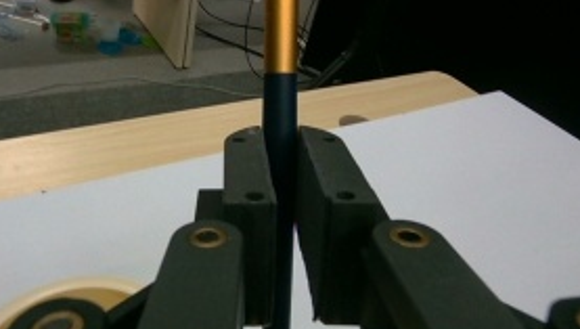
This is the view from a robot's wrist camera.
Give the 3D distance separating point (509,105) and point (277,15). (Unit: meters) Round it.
0.64
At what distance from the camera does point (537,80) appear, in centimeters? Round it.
110
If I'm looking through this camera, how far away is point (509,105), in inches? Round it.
26
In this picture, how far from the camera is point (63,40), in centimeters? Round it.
175
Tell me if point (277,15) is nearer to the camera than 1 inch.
No
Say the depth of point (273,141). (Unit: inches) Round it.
4
